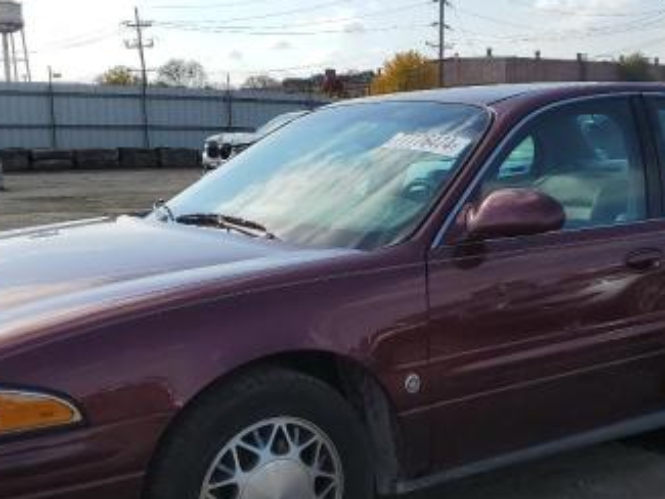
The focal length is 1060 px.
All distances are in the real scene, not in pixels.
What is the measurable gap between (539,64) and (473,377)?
2848 inches

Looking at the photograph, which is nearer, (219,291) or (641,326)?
(219,291)

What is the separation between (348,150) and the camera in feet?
12.6

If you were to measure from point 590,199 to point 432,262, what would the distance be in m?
0.81

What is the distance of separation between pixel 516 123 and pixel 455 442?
1111 mm

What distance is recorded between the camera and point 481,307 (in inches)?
130

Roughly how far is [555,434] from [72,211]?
37.1ft

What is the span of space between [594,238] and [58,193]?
15545 millimetres

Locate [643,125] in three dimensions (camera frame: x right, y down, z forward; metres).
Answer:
(1.16, -0.46, 3.97)

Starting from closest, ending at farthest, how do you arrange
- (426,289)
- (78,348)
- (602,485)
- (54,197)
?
1. (78,348)
2. (426,289)
3. (602,485)
4. (54,197)

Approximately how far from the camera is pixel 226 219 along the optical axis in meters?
3.78

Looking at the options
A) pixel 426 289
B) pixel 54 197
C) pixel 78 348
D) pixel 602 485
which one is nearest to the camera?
pixel 78 348

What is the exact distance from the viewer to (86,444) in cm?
263

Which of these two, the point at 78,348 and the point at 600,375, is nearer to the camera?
the point at 78,348

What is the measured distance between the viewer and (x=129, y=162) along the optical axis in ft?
94.1

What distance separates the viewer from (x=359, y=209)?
349 centimetres

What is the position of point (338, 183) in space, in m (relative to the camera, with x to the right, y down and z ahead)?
(0.02, -0.23, 3.69)

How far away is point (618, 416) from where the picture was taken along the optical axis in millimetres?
3739

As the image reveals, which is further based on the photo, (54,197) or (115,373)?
(54,197)

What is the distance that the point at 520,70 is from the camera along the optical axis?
70670mm

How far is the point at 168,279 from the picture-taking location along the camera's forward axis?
3022 millimetres

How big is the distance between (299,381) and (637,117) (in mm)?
1807

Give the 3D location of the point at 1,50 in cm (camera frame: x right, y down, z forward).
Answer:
(-2207, -1320, 7278)
